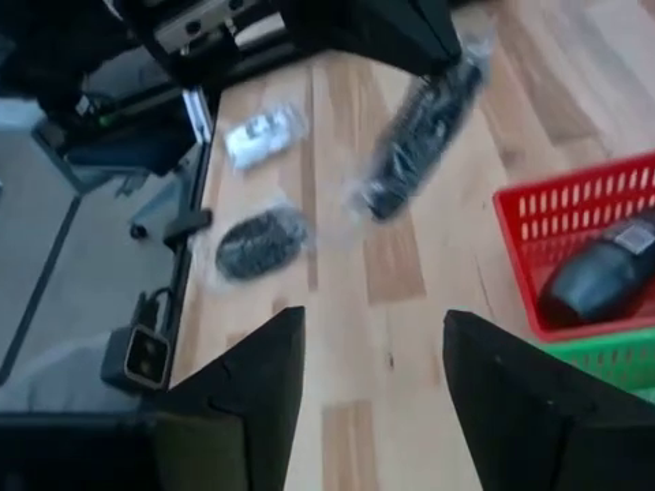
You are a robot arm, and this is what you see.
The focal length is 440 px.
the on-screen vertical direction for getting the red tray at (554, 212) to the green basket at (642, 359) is down
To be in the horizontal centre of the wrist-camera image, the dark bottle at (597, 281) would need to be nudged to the left.
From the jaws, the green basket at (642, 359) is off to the right as seen in the photo.
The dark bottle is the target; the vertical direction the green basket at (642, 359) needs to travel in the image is up.
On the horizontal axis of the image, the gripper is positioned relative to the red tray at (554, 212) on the left.
